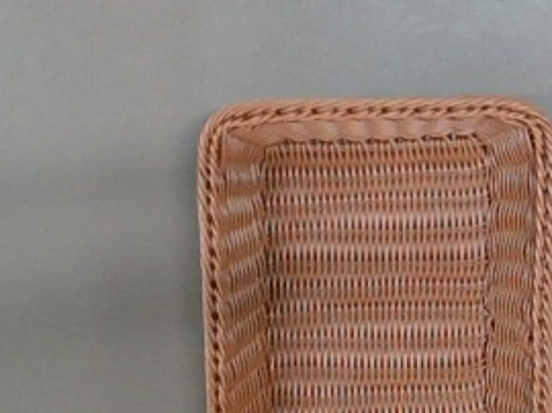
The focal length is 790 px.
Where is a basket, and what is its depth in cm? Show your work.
Location: (381, 230)
Edges: (207, 335), (550, 331)
Apparent size = √((550 - 207)² + (335 - 331)²) = 343 px
Actual size ≈ 23.9 cm
Depth = focal length · actual size / apparent size = 790 · 23.9 / 343 = 55.0 cm
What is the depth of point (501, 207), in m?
0.582
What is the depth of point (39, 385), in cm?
61.7
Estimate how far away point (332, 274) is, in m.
0.602
